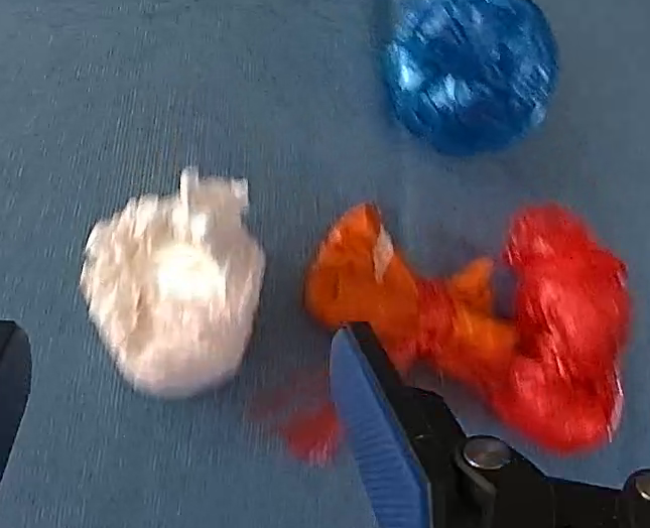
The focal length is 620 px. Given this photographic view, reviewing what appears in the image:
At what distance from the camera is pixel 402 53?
0.229 m

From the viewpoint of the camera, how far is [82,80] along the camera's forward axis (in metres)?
0.192

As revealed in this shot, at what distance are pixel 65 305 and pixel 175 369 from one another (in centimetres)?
4.0

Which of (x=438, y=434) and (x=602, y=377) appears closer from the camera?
(x=438, y=434)

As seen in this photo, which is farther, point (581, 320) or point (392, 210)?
point (392, 210)

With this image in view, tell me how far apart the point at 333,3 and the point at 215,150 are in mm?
98

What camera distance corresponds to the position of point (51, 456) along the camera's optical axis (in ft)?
0.506

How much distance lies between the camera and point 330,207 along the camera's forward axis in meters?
0.217

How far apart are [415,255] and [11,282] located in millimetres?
138

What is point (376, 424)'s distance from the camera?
10.0 cm

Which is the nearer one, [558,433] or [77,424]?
[77,424]

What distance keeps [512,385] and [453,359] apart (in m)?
0.024

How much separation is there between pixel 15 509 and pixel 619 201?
0.955ft

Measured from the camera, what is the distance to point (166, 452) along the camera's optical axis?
169 mm

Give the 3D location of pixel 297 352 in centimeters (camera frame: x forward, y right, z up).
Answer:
(19.5, -0.8, -2.8)

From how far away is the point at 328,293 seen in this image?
19.5 centimetres

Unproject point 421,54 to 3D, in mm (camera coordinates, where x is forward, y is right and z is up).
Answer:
(221, 38, 76)

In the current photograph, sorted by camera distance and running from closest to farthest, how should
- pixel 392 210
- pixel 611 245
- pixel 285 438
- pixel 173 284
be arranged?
pixel 173 284 < pixel 285 438 < pixel 392 210 < pixel 611 245

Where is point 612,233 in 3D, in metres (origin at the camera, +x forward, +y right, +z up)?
(0.282, 0.142, 0.010)

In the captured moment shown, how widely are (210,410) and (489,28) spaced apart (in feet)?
0.523

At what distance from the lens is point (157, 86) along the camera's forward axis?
0.668 ft

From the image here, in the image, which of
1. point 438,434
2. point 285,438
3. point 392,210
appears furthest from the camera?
point 392,210

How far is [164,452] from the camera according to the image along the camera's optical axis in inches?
6.63
